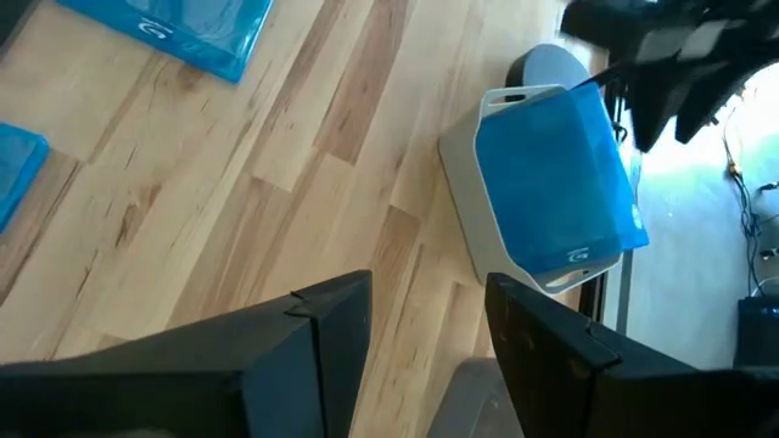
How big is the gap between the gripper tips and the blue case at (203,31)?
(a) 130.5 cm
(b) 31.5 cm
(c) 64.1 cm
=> (b) 31.5 cm
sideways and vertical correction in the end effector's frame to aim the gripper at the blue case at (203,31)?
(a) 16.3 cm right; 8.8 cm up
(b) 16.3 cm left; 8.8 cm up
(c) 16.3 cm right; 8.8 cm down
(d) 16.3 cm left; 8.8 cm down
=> (b) 16.3 cm left; 8.8 cm up
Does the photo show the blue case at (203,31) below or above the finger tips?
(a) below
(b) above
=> (b) above
